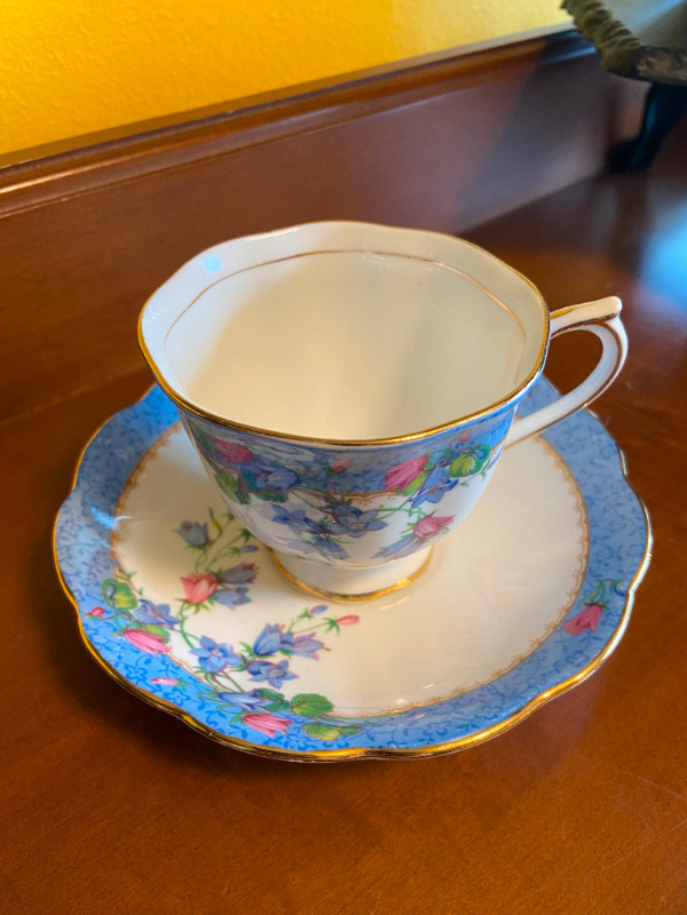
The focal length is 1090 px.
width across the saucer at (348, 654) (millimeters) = 127
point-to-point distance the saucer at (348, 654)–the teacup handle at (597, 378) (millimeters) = 84
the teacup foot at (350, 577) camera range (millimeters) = 253
